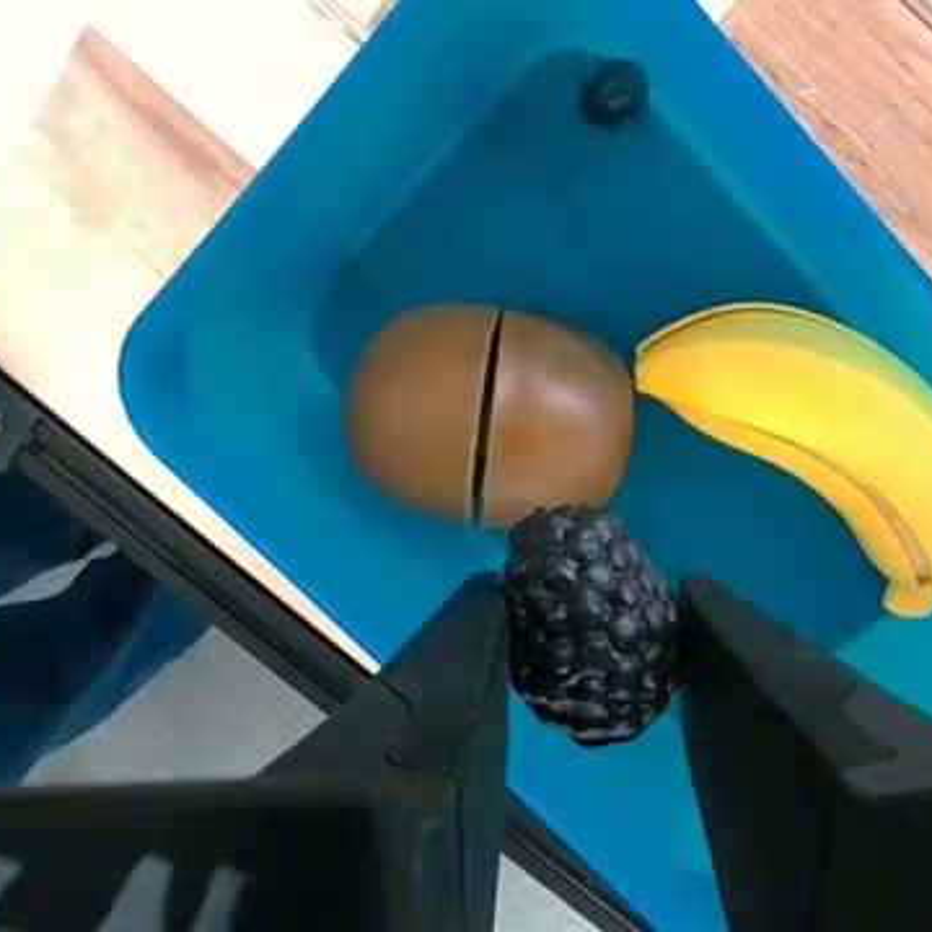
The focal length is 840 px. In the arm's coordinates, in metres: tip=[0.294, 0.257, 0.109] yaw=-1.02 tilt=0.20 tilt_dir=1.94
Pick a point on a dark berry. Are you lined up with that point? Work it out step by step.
Dark berry: pixel (588, 609)
Going straight down, the gripper lands at: (603, 607)
Error right in the picture ≈ 0.000 m
Error up in the picture ≈ 0.007 m
Picture right, in the arm's axes = (cos(yaw), sin(yaw)) = (cos(-1.02), sin(-1.02)) = (0.523, -0.852)
Picture up, in the arm's axes = (-sin(yaw), cos(yaw)) = (0.852, 0.523)
Move = error right × picture right + error up × picture up = 0.000 × (0.523, -0.852) + 0.007 × (0.852, 0.523) = (0.006, 0.004) m
New position = tip + move = (0.294, 0.257) + (0.006, 0.004) = (0.300, 0.261) m
Distance to move = √(0.006² + 0.004²) = 0.007 m
Lined up (within 0.02 m)? 0.007 < 0.02, so yes
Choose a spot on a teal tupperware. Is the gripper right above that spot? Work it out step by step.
Teal tupperware: pixel (275, 288)
Going straight down, the gripper lands at: (603, 607)
Error right in the picture ≈ -0.085 m
Error up in the picture ≈ 0.030 m
Picture right, in the arm's axes = (cos(yaw), sin(yaw)) = (cos(-1.02), sin(-1.02)) = (0.523, -0.852)
Picture up, in the arm's axes = (-sin(yaw), cos(yaw)) = (0.852, 0.523)
Move = error right × picture right + error up × picture up = -0.085 × (0.523, -0.852) + 0.030 × (0.852, 0.523) = (-0.019, 0.088) m
New position = tip + move = (0.294, 0.257) + (-0.019, 0.088) = (0.275, 0.345) m
Distance to move = √((-0.019)² + 0.088²) = 0.090 m
Lined up (within 0.02 m)? 0.090 ≥ 0.02, so no
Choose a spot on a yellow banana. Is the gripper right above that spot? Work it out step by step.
Yellow banana: pixel (816, 441)
Going straight down, the gripper lands at: (603, 607)
Error right in the picture ≈ 0.038 m
Error up in the picture ≈ 0.000 m
Picture right, in the arm's axes = (cos(yaw), sin(yaw)) = (cos(-1.02), sin(-1.02)) = (0.523, -0.852)
Picture up, in the arm's axes = (-sin(yaw), cos(yaw)) = (0.852, 0.523)
Move = error right × picture right + error up × picture up = 0.038 × (0.523, -0.852) + 0.000 × (0.852, 0.523) = (0.020, -0.032) m
New position = tip + move = (0.294, 0.257) + (0.020, -0.032) = (0.314, 0.225) m
Distance to move = √(0.020² + (-0.032)²) = 0.038 m
Lined up (within 0.02 m)? 0.038 ≥ 0.02, so no
